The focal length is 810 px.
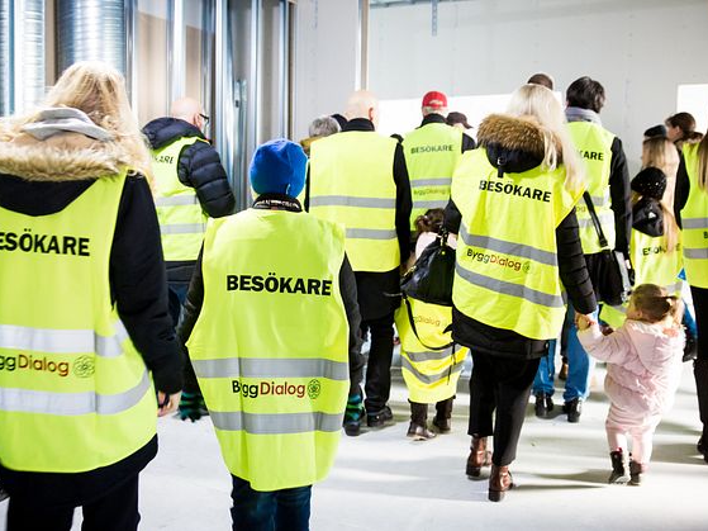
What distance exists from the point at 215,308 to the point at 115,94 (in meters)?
0.59

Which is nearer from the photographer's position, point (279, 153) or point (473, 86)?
point (279, 153)

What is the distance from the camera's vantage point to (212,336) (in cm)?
208

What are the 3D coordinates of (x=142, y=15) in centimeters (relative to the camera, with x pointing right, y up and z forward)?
(-137, 161, 519)

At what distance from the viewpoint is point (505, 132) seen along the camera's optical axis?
286cm

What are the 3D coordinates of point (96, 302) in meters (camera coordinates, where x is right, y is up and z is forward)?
(-0.54, -0.08, 1.67)

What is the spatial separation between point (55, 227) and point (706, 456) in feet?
10.1

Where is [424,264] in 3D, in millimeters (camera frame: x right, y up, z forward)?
(306, 5, 3484)

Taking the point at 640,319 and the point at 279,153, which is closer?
the point at 279,153

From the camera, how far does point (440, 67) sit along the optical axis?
29.8 ft

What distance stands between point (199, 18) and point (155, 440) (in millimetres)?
4530

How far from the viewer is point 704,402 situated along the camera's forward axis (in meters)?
3.60

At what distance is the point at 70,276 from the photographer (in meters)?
1.65

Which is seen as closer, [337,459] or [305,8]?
[337,459]

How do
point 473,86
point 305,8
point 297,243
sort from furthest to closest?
1. point 473,86
2. point 305,8
3. point 297,243

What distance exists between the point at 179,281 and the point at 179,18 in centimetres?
217

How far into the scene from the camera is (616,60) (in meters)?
8.26

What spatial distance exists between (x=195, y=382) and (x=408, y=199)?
1798 millimetres

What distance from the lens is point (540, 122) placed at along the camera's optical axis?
2883mm

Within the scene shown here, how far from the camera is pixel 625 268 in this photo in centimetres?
351

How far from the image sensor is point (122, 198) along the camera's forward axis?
1.69 m

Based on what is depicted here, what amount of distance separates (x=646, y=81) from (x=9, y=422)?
7771 millimetres

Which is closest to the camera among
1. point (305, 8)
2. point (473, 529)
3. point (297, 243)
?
point (297, 243)
